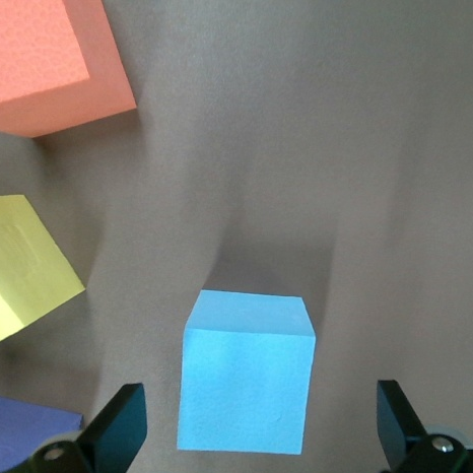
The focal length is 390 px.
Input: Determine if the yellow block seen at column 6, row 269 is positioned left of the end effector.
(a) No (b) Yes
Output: (b) Yes
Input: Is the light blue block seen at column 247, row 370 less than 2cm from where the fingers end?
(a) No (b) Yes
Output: (b) Yes
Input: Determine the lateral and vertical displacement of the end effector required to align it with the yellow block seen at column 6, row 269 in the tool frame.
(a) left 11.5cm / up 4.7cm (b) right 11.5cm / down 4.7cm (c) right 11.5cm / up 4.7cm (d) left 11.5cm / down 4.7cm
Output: (a) left 11.5cm / up 4.7cm
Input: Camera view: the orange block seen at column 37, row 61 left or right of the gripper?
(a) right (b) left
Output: (b) left
